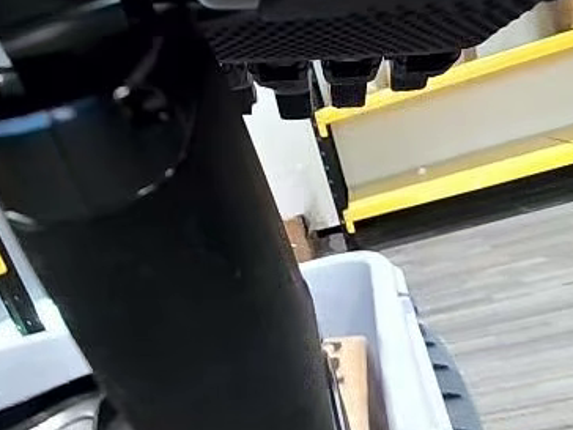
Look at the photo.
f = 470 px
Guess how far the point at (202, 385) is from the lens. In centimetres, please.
about 6.3 centimetres

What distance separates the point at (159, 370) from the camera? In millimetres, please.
about 62 millimetres

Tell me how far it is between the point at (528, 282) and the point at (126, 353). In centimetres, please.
about 134.4 centimetres

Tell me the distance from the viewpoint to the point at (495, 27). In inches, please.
about 2.5 inches

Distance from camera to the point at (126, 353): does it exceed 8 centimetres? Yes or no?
no

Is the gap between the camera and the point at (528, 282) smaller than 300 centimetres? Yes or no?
yes

